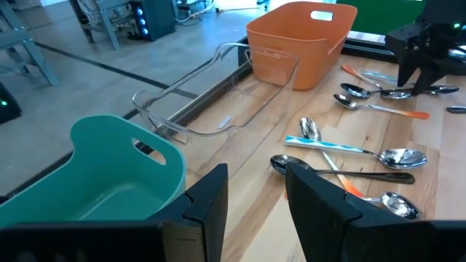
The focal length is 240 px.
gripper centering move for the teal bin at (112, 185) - left: 19 cm, then down: 13 cm
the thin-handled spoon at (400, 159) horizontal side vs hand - right
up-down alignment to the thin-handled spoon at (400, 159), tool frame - down: 10 cm
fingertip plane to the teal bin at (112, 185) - 20 cm
